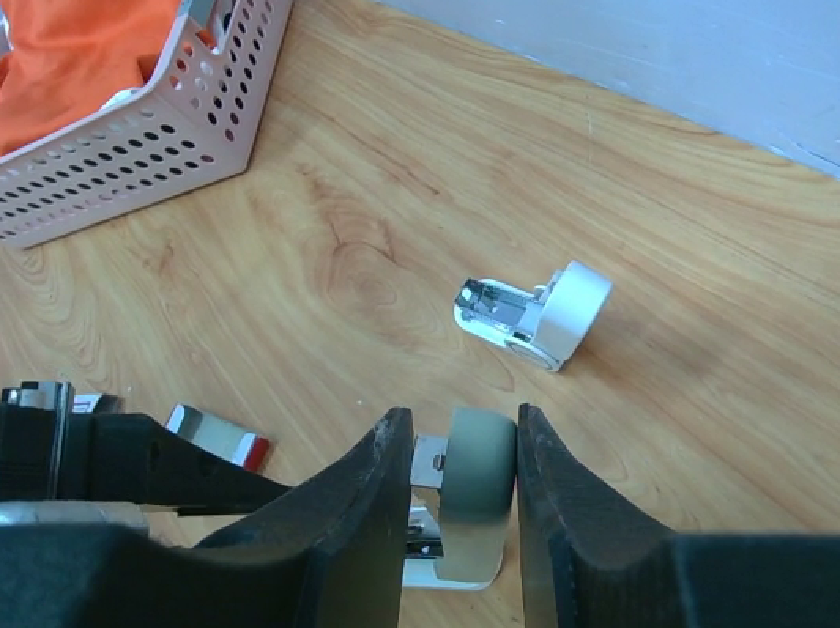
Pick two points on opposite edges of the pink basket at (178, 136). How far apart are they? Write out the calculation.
Physical span ≈ 29.3 cm
Opposite edges: (34, 245), (290, 2)
Span in pixels = sqrt((290 - 34)^2 + (245 - 2)^2) = 353 px
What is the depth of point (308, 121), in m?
0.421
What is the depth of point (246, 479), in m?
0.204
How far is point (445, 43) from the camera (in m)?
0.392
